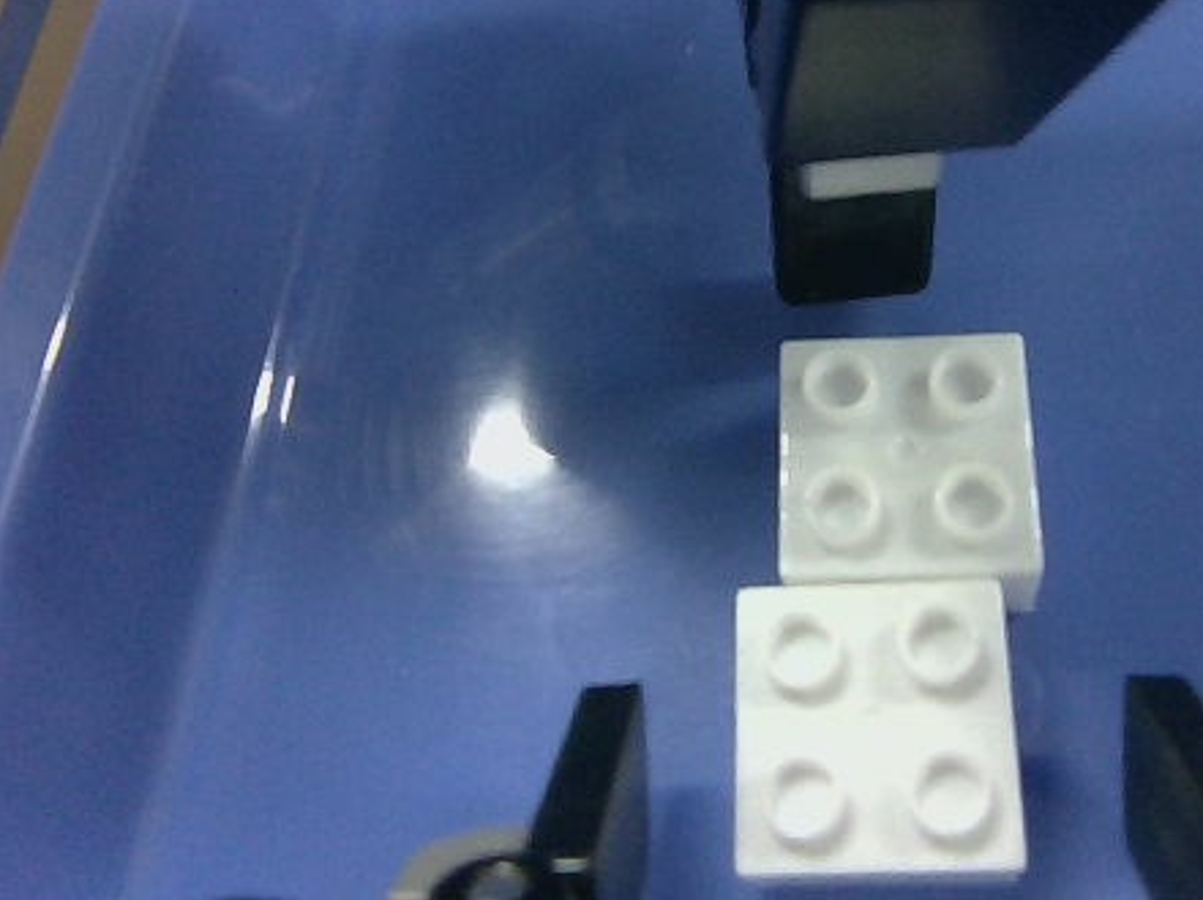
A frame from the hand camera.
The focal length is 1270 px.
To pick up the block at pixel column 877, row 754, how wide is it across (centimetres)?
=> 3.2 centimetres
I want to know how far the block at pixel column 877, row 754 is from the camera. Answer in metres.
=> 0.144 metres
